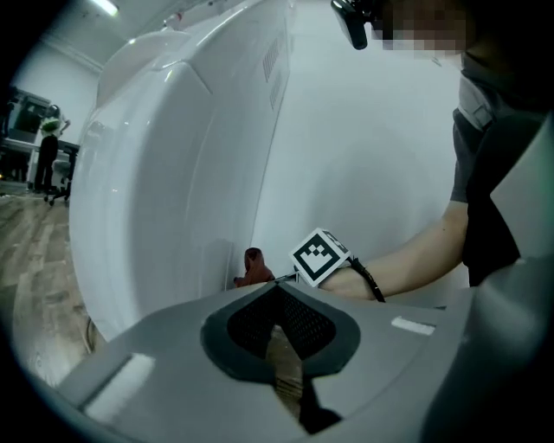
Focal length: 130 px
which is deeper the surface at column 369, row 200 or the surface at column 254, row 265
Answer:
surface at column 369, row 200
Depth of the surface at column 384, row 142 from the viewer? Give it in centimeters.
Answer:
27.4
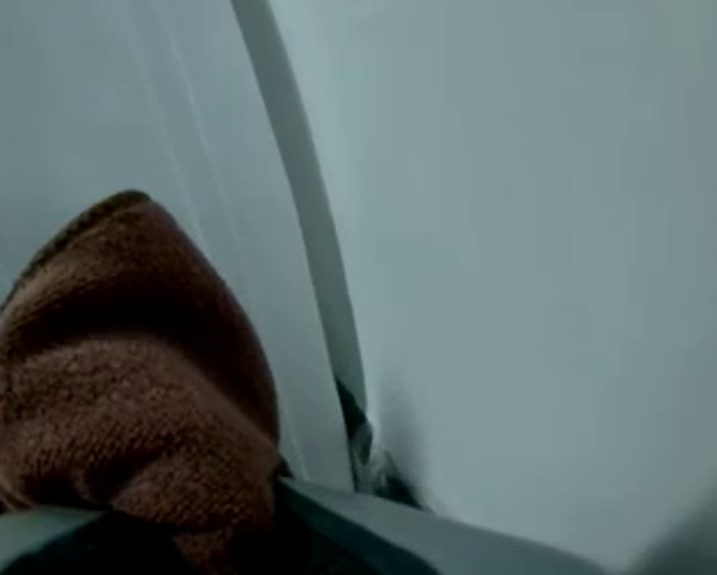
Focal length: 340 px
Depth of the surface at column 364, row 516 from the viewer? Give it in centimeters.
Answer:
7.1
